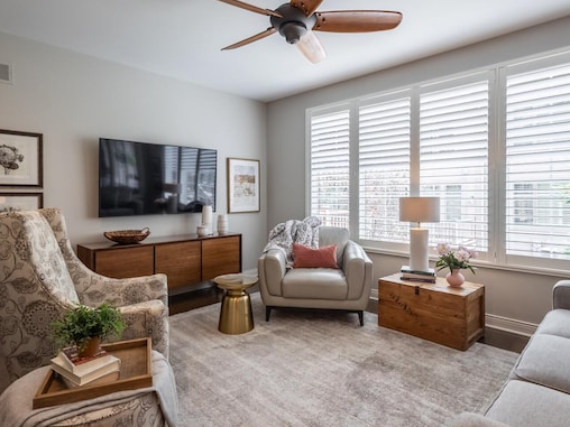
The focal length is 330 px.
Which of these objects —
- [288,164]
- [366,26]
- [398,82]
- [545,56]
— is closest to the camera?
[366,26]

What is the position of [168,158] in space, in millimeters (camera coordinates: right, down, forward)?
(-1389, -657, 3914)

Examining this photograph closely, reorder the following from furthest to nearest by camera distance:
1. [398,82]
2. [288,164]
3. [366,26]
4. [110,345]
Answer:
[288,164] → [398,82] → [366,26] → [110,345]

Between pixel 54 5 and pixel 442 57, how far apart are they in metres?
3.51

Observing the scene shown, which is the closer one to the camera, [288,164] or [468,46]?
[468,46]

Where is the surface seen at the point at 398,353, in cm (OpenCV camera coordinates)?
(87, 107, 257)

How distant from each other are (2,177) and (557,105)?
4.77 meters

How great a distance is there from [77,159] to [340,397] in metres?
3.26

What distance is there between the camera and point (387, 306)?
3.04m

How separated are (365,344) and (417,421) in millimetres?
917

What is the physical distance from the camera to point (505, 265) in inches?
121

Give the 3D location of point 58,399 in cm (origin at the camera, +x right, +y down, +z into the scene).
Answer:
(-79, 65, 114)

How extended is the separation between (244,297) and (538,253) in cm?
257

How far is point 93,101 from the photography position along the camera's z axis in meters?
3.43

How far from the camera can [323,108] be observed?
4.49 metres

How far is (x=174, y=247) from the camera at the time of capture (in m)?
3.61

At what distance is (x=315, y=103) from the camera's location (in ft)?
15.0

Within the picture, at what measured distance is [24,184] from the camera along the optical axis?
299 cm

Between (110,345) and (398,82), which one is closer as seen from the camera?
(110,345)

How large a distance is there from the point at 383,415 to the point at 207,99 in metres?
4.02

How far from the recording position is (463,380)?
2210 mm

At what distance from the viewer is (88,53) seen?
3334 mm

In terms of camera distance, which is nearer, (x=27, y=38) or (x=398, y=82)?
(x=27, y=38)
